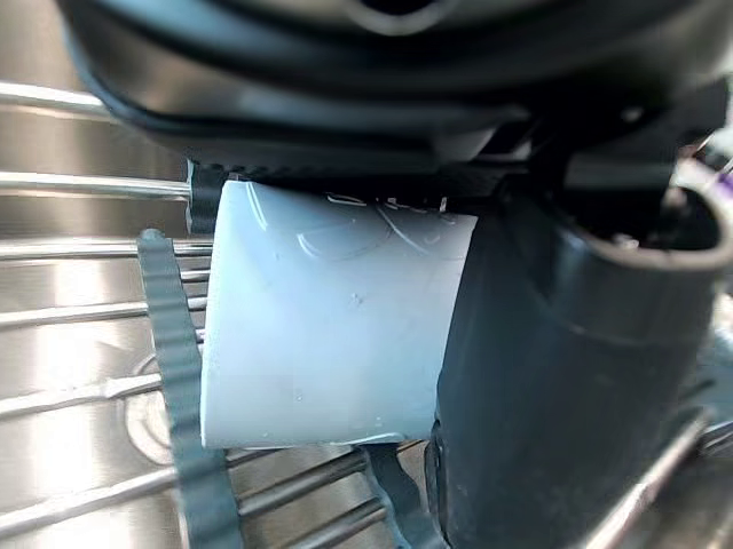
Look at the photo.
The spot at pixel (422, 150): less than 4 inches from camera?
Yes
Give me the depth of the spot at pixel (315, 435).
Approximately 3.1 inches
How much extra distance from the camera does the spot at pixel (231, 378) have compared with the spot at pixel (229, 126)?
Approximately 0.9 inches
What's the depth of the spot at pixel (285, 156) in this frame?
Approximately 2.3 inches
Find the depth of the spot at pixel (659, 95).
Approximately 1.7 inches
